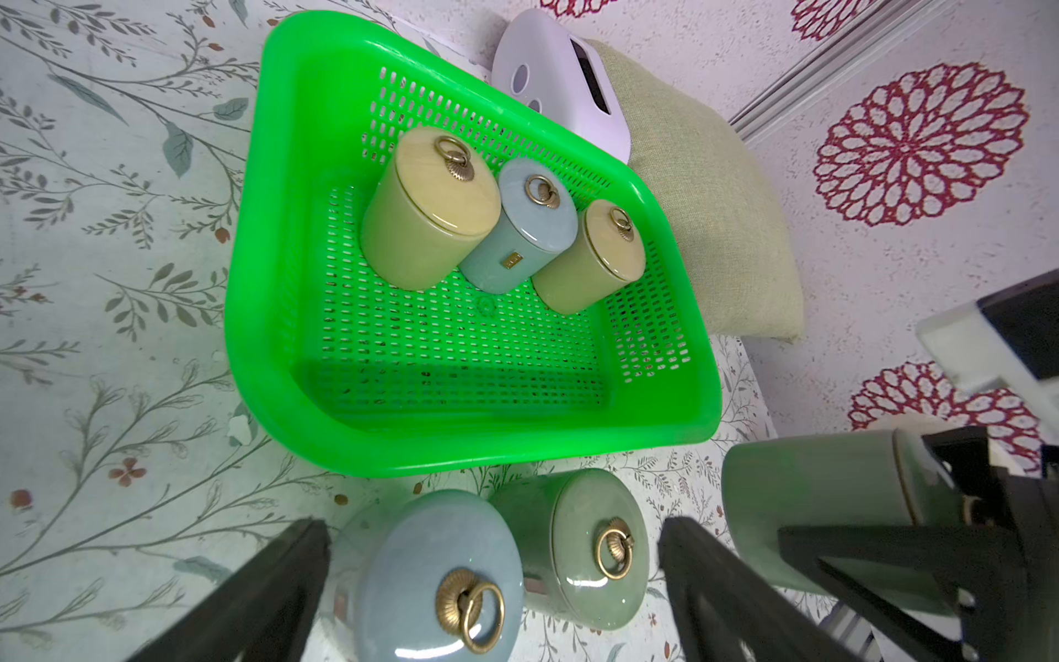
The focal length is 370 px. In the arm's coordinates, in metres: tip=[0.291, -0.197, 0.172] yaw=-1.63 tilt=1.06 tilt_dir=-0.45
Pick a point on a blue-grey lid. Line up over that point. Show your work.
Blue-grey lid: pixel (542, 224)
Where the gripper would land: (392, 533)
Gap right in the picture ≈ 0.086 m
Gap up in the picture ≈ 0.193 m
Picture right, in the arm's axes = (cos(yaw), sin(yaw)) = (cos(-1.63), sin(-1.63)) = (-0.059, -0.998)
Picture up, in the arm's axes = (-sin(yaw), cos(yaw)) = (0.998, -0.059)
Move = gap right · picture right + gap up · picture up = 0.086 · (-0.059, -0.998) + 0.193 · (0.998, -0.059) = (0.188, -0.097) m
Goal = tip + move = (0.291, -0.197) + (0.188, -0.097) = (0.479, -0.294) m
Length of the move = √(0.188² + (-0.097)²) = 0.212 m
Lined up before moving (within 0.02 m)? 0.212 ≥ 0.02, so no
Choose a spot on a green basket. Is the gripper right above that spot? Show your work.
Green basket: pixel (388, 380)
Where the gripper would land: (392, 533)
Gap right in the picture ≈ 0.012 m
Gap up in the picture ≈ 0.090 m
Picture right, in the arm's axes = (cos(yaw), sin(yaw)) = (cos(-1.63), sin(-1.63)) = (-0.059, -0.998)
Picture up, in the arm's axes = (-sin(yaw), cos(yaw)) = (0.998, -0.059)
Move = gap right · picture right + gap up · picture up = 0.012 · (-0.059, -0.998) + 0.090 · (0.998, -0.059) = (0.089, -0.017) m
Goal = tip + move = (0.291, -0.197) + (0.089, -0.017) = (0.380, -0.214) m
Length of the move = √(0.089² + (-0.017)²) = 0.091 m
Lined up (within 0.02 m)? 0.091 ≥ 0.02, so no
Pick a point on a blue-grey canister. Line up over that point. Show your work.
Blue-grey canister: pixel (421, 596)
Where the gripper would land: (392, 533)
Gap right in the picture ≈ 0.012 m
Gap up in the picture ≈ -0.021 m
Picture right, in the arm's axes = (cos(yaw), sin(yaw)) = (cos(-1.63), sin(-1.63)) = (-0.059, -0.998)
Picture up, in the arm's axes = (-sin(yaw), cos(yaw)) = (0.998, -0.059)
Move = gap right · picture right + gap up · picture up = 0.012 · (-0.059, -0.998) + (-0.021) · (0.998, -0.059) = (-0.022, -0.011) m
Goal = tip + move = (0.291, -0.197) + (-0.022, -0.011) = (0.269, -0.208) m
Length of the move = √((-0.022)² + (-0.011)²) = 0.025 m
Lined up before moving (within 0.02 m)? 0.025 ≥ 0.02, so no
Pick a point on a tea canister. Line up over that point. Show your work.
Tea canister: pixel (432, 212)
Where the gripper would land: (392, 533)
Gap right in the picture ≈ 0.000 m
Gap up in the picture ≈ 0.163 m
Picture right, in the arm's axes = (cos(yaw), sin(yaw)) = (cos(-1.63), sin(-1.63)) = (-0.059, -0.998)
Picture up, in the arm's axes = (-sin(yaw), cos(yaw)) = (0.998, -0.059)
Move = gap right · picture right + gap up · picture up = 0.000 · (-0.059, -0.998) + 0.163 · (0.998, -0.059) = (0.163, -0.010) m
Goal = tip + move = (0.291, -0.197) + (0.163, -0.010) = (0.454, -0.207) m
Length of the move = √(0.163² + (-0.010)²) = 0.163 m
Lined up before moving (within 0.02 m)? 0.163 ≥ 0.02, so no
